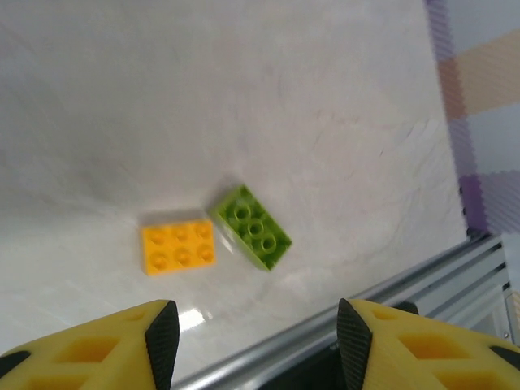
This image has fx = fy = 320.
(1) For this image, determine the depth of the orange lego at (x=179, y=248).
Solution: 21.4 cm, roughly.
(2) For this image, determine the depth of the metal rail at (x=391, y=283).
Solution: 34.1 cm, roughly.
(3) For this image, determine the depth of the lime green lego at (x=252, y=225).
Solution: 24.5 cm, roughly.
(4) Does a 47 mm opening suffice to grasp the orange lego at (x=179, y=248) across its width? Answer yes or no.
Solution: Yes
